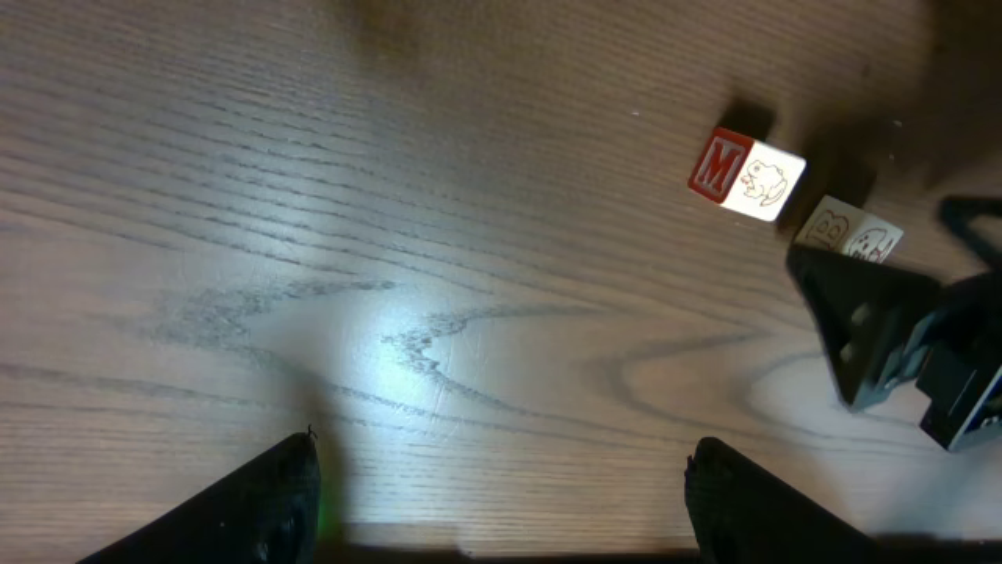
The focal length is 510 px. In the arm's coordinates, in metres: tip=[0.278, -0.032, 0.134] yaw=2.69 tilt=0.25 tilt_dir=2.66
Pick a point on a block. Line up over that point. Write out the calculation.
Block: at (746, 173)
Spot straight below the gripper: (421, 214)
Offset right in the image ≈ 0.133 m
Offset up in the image ≈ 0.020 m
Image right, in the arm's axes = (cos(yaw), sin(yaw)) = (cos(2.69), sin(2.69)) = (-0.900, 0.436)
Image up, in the arm's axes = (-sin(yaw), cos(yaw)) = (-0.436, -0.900)
Move = offset right × image right + offset up × image up = 0.133 × (-0.900, 0.436) + 0.020 × (-0.436, -0.900) = (-0.128, 0.040) m
New position = tip + move = (0.278, -0.032) + (-0.128, 0.040) = (0.150, 0.008) m
Length of the move = √((-0.128)² + 0.040²) = 0.134 m
Lined up before moving (within 0.02 m)? 0.134 ≥ 0.02, so no
